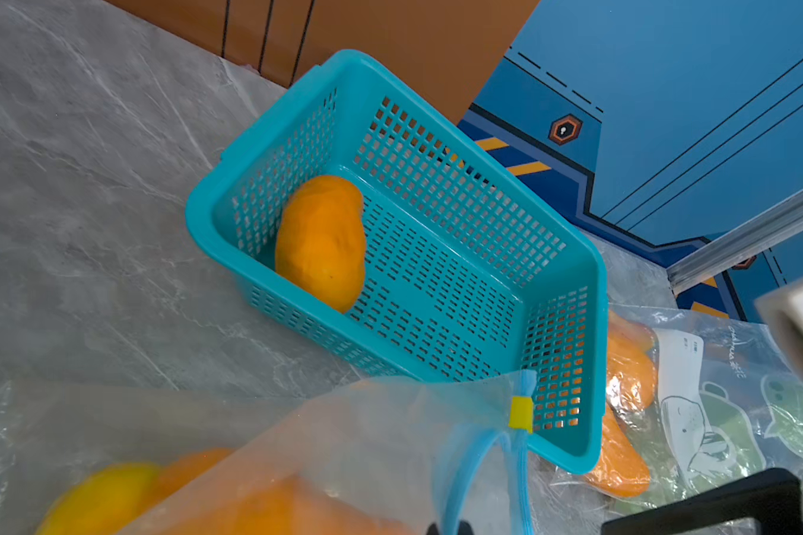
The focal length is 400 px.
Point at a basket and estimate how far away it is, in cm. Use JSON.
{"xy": [573, 239], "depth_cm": 46.1}
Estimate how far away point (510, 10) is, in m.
0.421
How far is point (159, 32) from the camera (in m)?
0.394
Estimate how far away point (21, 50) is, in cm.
32.1
